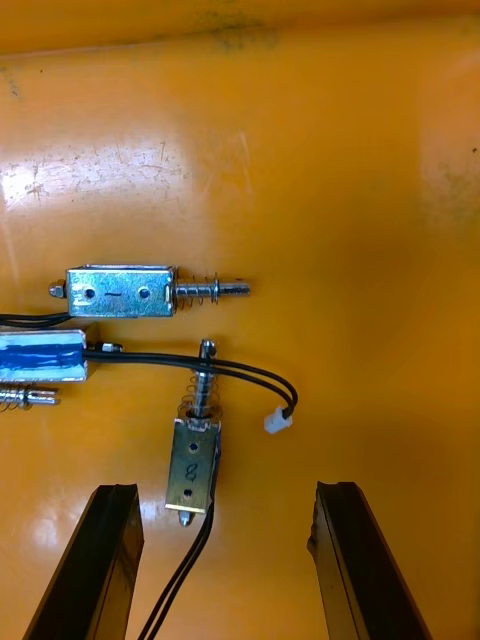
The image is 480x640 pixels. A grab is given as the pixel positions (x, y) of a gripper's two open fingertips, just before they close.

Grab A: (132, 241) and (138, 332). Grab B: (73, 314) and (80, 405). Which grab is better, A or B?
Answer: A

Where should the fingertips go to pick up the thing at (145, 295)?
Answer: [[162, 229], [166, 343]]

